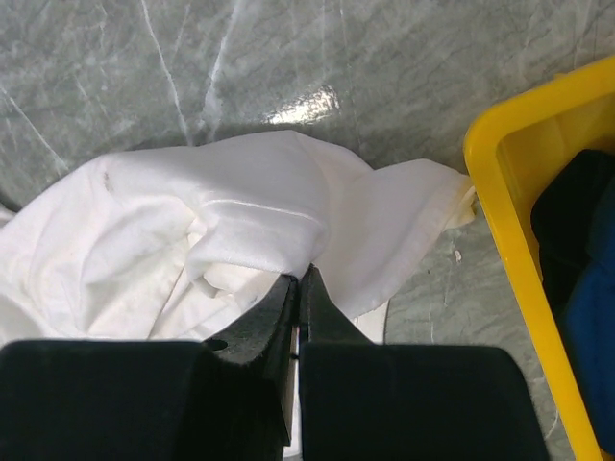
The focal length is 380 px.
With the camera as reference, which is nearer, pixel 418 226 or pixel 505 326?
pixel 418 226

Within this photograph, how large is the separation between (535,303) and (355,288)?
82 mm

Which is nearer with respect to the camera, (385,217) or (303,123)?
(385,217)

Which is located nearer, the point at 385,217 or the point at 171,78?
the point at 385,217

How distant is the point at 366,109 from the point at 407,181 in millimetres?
50

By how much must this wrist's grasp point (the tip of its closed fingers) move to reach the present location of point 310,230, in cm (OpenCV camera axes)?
(0.4, -1.8, 0.7)

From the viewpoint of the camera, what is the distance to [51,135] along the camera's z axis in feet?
0.969

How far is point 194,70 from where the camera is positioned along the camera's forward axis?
241 mm

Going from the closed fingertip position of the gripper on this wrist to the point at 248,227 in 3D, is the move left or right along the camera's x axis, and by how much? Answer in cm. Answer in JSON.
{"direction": "left", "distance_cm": 2.4}

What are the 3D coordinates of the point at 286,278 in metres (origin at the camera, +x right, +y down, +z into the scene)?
(-0.010, 0.017, 0.128)

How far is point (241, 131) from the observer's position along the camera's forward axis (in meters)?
0.248

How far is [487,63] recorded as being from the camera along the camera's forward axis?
0.194m

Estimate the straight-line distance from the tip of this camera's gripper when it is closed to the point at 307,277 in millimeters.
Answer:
18

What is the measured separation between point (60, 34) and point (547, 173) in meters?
0.324

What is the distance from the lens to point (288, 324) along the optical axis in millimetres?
89

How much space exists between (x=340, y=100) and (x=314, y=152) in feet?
0.113

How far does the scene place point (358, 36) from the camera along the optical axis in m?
0.207

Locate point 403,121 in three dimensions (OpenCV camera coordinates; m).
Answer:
(0.051, -0.062, 0.217)

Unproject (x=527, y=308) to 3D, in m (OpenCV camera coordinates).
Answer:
(0.098, 0.037, 0.173)

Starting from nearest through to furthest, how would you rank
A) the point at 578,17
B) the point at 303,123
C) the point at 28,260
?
the point at 578,17 < the point at 303,123 < the point at 28,260

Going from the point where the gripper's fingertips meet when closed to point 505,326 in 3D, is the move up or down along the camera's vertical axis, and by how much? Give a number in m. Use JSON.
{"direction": "down", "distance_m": 0.045}

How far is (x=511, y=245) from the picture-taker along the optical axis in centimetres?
16.4

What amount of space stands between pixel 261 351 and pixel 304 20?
19.9 cm

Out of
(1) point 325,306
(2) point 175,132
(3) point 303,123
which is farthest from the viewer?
(2) point 175,132

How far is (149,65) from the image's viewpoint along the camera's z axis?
24.9cm

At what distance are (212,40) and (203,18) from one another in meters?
0.013

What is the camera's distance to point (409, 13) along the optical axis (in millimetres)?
196
